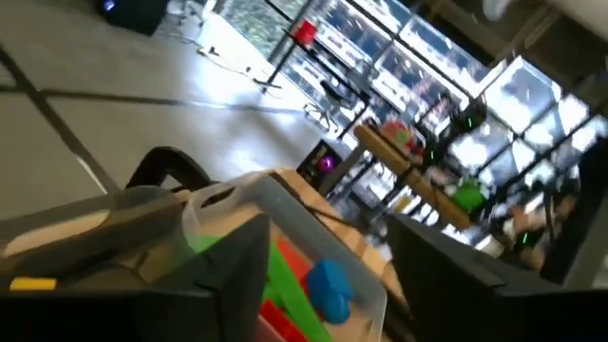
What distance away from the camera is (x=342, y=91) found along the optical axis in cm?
411.5

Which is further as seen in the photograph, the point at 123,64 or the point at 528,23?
the point at 528,23

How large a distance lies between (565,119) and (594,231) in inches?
167.40

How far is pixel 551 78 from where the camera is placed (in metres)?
3.617

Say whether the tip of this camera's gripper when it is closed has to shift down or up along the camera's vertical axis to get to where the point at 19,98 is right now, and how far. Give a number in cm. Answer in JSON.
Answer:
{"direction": "up", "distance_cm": 38.3}

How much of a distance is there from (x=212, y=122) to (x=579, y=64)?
163.75 inches

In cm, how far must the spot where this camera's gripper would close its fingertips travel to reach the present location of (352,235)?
47.2

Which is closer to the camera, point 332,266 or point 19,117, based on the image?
point 332,266

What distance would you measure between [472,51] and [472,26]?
31.4cm

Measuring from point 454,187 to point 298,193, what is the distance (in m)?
1.420

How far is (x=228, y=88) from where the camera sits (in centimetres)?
339.8

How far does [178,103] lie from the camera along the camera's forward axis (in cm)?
243.3

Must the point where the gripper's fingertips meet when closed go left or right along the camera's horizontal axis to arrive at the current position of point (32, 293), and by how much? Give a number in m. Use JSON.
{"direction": "left", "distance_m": 0.041}

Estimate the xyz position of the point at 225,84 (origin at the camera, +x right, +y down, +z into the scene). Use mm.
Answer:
(-904, -1013, 3460)

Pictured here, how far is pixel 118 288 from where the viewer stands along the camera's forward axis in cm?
23.3

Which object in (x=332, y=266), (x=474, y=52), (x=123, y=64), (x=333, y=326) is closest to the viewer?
(x=333, y=326)

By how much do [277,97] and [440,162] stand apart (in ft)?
9.500

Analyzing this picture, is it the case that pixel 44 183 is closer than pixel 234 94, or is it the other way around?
pixel 44 183

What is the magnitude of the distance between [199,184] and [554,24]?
4785mm

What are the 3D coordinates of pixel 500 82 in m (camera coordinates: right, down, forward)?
(2.380, -1.125, 3.735)

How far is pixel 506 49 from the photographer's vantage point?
3.731 m

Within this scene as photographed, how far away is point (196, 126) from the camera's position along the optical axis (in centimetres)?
233.2

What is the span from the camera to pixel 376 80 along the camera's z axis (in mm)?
4085

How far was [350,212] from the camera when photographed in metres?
2.313

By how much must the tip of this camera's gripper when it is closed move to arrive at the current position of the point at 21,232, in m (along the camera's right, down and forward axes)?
(-0.164, 0.013, 0.055)

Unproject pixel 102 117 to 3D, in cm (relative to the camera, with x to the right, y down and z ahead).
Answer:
(-115.9, -32.2, 173.4)

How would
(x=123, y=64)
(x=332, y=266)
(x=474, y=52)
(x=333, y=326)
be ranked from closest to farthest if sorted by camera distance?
(x=333, y=326)
(x=332, y=266)
(x=123, y=64)
(x=474, y=52)
